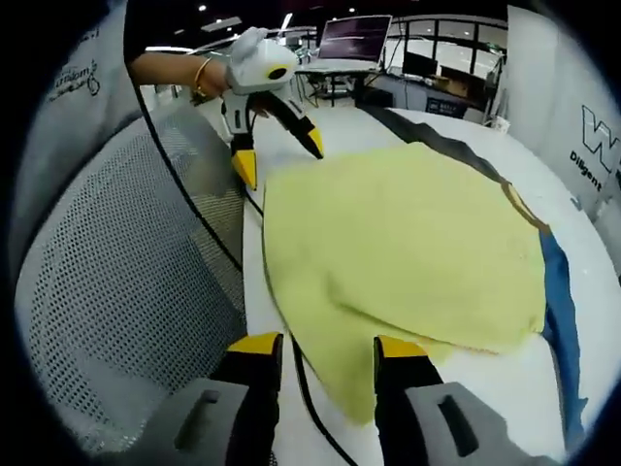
Input: Range to the surface at 188,142?
Output: 17.8cm
Input: Is the surface at 338,310 less than 19cm from the camera?
Output: yep
Input: For this image, determine the depth of the surface at 310,306.
Output: 14.9cm
Input: depth from camera for the surface at 450,252
Output: 17.7cm
Input: Give me the depth of the surface at 437,259.
Output: 17.3cm
Input: Who is nearer to the camera, the surface at 317,218 or the surface at 317,113?
Output: the surface at 317,218
Input: how far between the surface at 310,306 and the surface at 317,113
Output: 50.2cm
Input: The surface at 450,252 and the surface at 338,310: distance?
Output: 12.7cm
